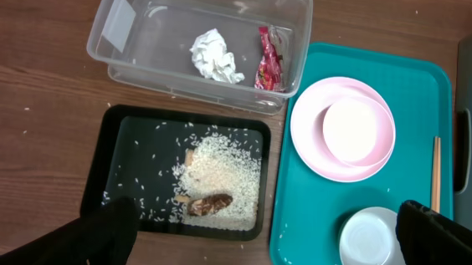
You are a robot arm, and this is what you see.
- Planning a pinch grasp: is the bowl at <357, 128> narrower than the 300 mm finger gap? Return a boolean.
= true
- What's the z-distance of the white-pink plate at <333, 89> from the camera? I need it in mm.
= 489
- How far does the bowl at <357, 128> lie from the point of view of this shot? I need it in mm.
= 480
